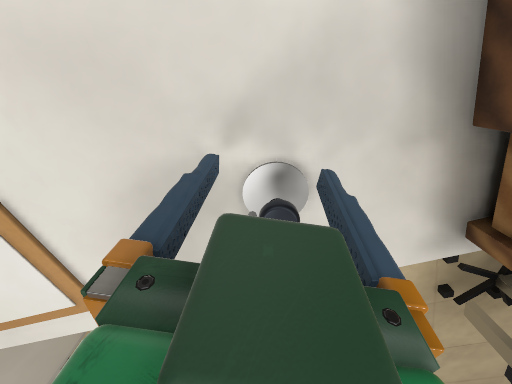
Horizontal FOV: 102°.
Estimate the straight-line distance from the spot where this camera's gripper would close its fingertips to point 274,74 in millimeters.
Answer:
79

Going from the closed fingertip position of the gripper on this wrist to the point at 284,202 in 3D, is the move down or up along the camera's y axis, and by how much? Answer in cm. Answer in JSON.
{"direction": "down", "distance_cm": 2.5}

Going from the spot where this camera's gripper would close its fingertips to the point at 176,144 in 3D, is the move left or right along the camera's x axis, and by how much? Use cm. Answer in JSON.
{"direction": "left", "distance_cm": 8.6}

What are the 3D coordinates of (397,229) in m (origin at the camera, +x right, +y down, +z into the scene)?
(0.160, 0.043, 0.234)

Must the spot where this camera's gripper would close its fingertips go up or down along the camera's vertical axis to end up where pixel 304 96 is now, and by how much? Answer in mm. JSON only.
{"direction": "up", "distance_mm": 64}

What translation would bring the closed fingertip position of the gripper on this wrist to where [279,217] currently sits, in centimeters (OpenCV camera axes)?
(0.8, 3.7, -0.4)

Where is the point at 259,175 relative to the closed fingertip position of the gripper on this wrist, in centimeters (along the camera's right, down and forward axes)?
(-0.7, 0.1, 3.6)

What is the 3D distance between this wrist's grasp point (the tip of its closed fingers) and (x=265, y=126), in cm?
4.6

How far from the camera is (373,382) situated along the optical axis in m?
0.026

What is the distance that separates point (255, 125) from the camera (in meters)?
0.186

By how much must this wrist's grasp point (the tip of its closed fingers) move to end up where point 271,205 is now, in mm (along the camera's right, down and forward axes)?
(2, 28, -6)

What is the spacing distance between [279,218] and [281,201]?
14mm

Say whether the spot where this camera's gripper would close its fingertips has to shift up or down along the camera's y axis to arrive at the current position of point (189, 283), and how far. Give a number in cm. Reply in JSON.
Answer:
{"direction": "down", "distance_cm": 4.3}

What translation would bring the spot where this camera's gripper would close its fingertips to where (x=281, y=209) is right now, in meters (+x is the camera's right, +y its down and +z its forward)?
(0.009, 0.031, -0.008)

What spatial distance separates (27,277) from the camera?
265 millimetres

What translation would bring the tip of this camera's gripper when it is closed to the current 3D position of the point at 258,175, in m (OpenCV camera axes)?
(-0.008, 0.001, 0.036)

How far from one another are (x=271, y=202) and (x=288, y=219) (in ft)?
0.062

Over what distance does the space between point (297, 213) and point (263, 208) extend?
27mm

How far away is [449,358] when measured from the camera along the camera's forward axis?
5.542ft

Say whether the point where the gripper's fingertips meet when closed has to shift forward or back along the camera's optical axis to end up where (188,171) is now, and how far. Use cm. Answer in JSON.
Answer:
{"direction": "forward", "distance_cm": 4.0}
